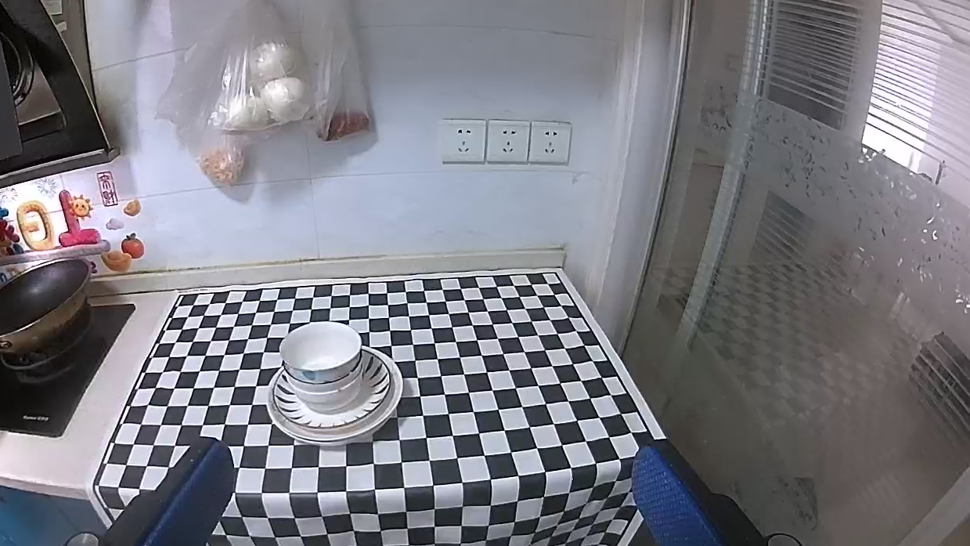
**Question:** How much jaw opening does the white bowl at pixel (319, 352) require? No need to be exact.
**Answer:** 0.11 metres

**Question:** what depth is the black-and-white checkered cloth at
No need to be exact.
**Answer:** 0.57 metres

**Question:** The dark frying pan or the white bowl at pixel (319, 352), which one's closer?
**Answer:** the white bowl

